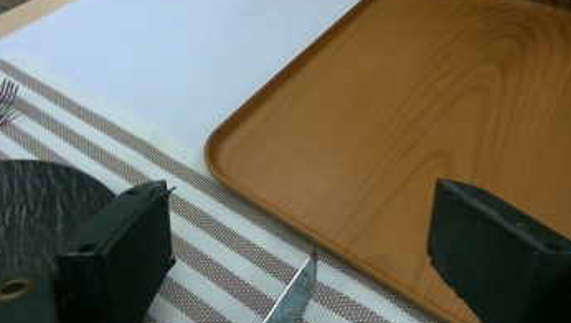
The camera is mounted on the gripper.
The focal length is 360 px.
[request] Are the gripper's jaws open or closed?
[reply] Open
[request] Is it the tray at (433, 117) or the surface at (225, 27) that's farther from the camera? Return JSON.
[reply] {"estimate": "surface at (225, 27)"}
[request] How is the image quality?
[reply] The image is a little soft and grainy, but the main objects are clear.
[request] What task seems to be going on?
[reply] Setting or clearing a table
